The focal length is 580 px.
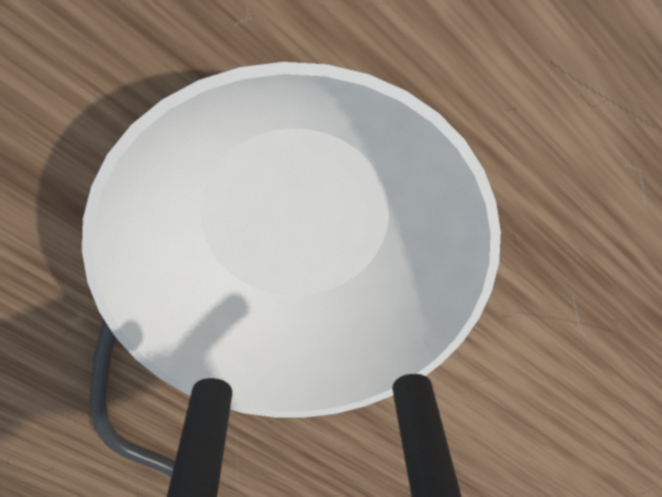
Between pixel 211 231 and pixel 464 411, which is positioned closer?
pixel 211 231

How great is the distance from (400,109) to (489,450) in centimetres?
19.9

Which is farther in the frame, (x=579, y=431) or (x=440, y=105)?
(x=579, y=431)

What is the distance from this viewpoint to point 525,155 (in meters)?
0.21

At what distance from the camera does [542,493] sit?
0.31 meters

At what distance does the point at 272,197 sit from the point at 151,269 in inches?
1.94

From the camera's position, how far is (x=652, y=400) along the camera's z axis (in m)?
0.28

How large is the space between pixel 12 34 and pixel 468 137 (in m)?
0.15

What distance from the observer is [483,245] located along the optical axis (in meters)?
0.18

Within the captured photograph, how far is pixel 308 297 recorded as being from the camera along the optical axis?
0.754 feet

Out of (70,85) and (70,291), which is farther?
(70,291)

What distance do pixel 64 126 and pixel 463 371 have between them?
19.1 centimetres

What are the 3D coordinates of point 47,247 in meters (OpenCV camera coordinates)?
(-0.107, 0.000, 0.218)

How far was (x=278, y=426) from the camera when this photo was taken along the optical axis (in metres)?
0.27

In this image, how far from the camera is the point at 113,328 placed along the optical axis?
7.45 inches

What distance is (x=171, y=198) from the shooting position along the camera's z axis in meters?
0.20

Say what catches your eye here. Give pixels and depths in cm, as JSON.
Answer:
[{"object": "bowl", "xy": [291, 238], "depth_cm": 21.7}]

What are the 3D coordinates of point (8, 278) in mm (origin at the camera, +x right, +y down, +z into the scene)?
(-124, 11, 224)
